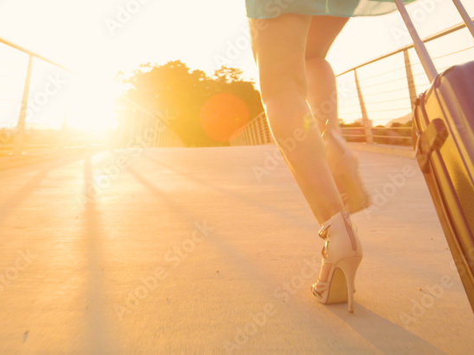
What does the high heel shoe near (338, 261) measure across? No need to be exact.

8 centimetres

